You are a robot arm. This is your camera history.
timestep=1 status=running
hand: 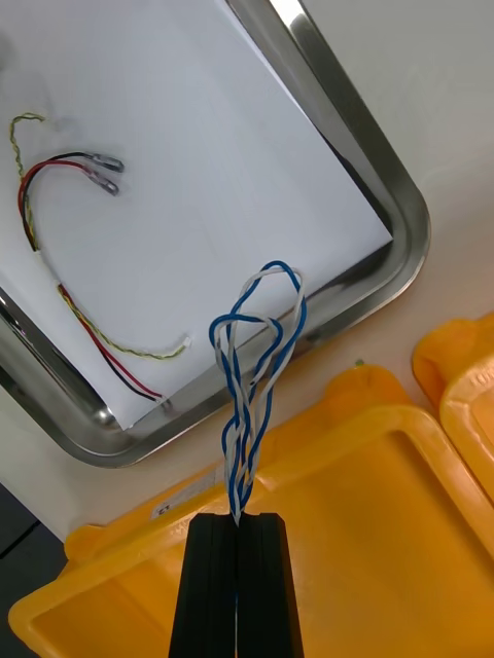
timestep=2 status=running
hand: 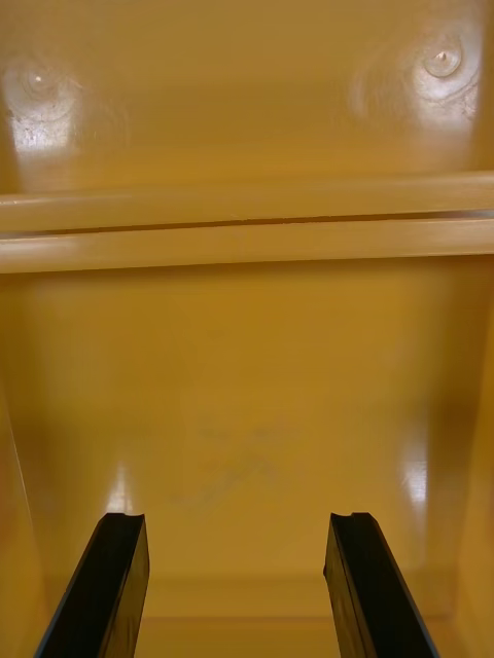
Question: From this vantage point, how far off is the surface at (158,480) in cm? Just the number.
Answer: 27.0

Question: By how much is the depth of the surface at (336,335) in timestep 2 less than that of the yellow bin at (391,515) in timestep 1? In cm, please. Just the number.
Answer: 4.8

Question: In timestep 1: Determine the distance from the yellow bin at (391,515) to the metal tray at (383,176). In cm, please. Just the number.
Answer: 23.4

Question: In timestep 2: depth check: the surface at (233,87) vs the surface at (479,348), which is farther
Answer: surface at (479,348)

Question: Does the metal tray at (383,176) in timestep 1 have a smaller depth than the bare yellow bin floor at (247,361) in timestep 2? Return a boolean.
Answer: true

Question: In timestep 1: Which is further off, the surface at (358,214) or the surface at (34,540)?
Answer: surface at (34,540)

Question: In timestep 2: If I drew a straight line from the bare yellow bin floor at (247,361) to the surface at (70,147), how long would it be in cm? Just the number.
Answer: 15.5

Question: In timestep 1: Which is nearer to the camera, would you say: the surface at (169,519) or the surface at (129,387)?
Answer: surface at (169,519)

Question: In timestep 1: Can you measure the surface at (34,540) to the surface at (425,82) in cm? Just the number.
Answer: 60.3

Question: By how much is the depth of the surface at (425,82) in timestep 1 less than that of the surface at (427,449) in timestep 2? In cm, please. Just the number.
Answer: 5.5

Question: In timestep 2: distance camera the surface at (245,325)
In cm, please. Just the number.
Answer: 24.2

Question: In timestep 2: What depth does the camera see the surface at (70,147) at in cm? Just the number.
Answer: 21.7

